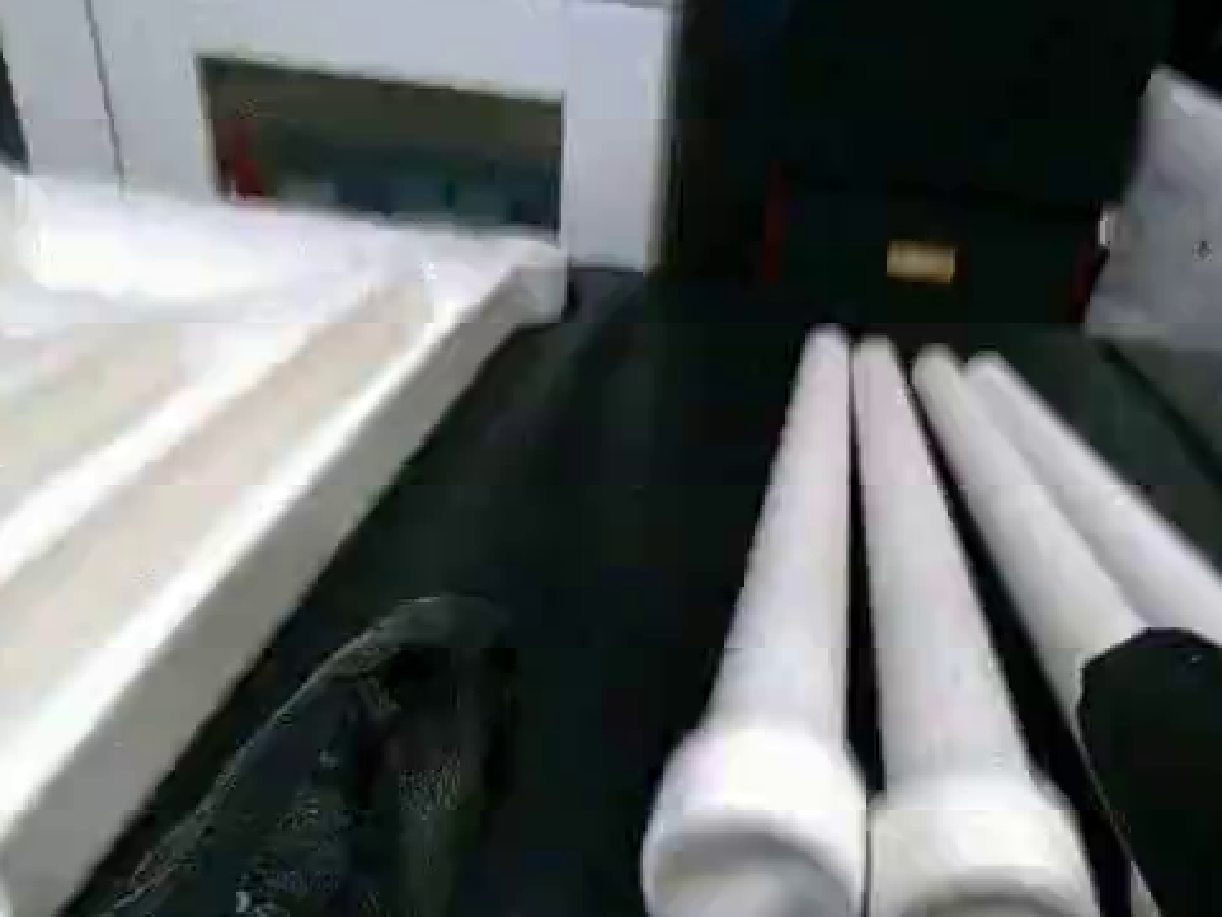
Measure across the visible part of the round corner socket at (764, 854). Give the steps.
True size ≈ 5.1 cm
Opposite edges: (642, 844), (865, 863)
Size in pixels = sqrt((865 - 642)^2 + (863 - 844)^2) = 224 px
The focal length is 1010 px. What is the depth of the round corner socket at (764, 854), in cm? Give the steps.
Depth = focal length * true size / size in pixels = 1010 * 5.1 / 224 = 23.0 cm
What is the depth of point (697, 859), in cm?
23.1
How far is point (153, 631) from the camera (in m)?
0.280
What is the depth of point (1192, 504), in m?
0.488
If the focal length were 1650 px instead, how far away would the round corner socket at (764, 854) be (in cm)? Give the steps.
Depth = focal length * true size / size in pixels = 1650 * 5.1 / 224 = 37.6 cm
